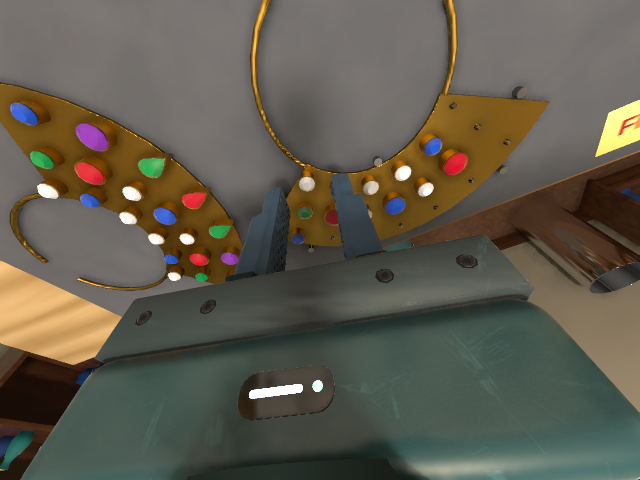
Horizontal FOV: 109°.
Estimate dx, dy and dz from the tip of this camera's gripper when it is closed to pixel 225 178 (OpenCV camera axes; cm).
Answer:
(-6.7, -1.8, 2.9)

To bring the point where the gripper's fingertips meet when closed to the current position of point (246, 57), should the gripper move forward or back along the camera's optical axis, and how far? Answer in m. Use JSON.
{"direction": "back", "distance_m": 0.018}

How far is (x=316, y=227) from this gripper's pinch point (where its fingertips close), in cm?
6.4

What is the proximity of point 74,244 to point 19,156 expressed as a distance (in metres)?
0.084

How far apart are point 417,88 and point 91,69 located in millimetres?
194

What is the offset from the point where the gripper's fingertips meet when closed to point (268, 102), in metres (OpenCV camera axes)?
(-0.026, -0.058, -0.003)

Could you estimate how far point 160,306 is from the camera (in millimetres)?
70

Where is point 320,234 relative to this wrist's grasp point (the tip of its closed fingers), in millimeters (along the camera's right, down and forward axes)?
(7, 25, 67)

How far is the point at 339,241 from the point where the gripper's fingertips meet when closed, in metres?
0.085

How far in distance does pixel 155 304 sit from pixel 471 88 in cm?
20.5

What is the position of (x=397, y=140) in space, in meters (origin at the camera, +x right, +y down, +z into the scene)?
(0.057, -0.073, 0.167)

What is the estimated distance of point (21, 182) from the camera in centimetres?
17.2

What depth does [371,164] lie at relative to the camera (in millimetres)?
177

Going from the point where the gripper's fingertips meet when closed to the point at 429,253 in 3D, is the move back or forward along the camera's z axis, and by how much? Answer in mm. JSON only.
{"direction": "back", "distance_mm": 87}

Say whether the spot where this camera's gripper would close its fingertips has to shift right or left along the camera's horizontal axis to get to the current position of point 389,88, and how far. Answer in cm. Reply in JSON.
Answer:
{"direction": "right", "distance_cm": 5.1}

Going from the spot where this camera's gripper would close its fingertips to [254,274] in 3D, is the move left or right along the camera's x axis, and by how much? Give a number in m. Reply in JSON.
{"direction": "left", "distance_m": 0.018}

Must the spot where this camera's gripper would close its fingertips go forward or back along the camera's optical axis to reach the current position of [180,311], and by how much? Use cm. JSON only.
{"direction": "back", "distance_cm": 8.3}

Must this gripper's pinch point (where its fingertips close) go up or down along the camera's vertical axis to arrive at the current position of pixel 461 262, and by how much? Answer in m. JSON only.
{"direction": "down", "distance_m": 0.036}

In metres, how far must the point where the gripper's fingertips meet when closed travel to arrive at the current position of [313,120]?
0.051

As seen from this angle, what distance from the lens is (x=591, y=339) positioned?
3.064 ft
